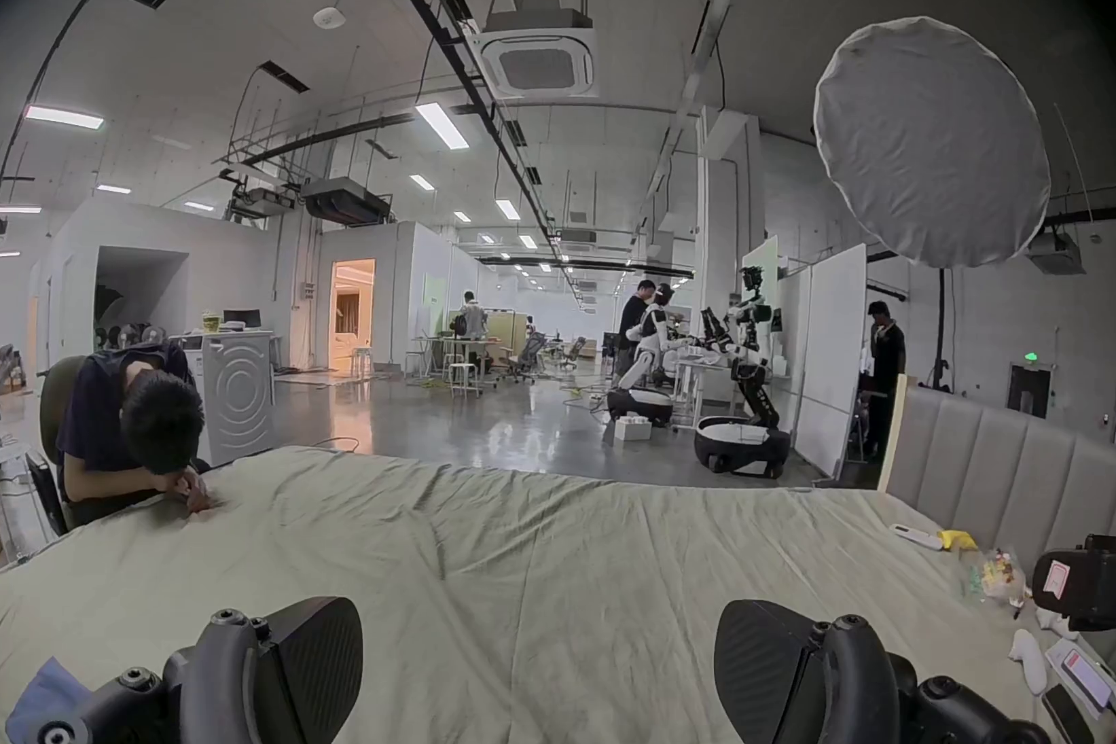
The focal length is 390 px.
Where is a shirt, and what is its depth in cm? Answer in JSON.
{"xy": [632, 314], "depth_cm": 421.9}
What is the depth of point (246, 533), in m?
0.557
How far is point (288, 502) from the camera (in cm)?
70.6
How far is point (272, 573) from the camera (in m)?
0.470
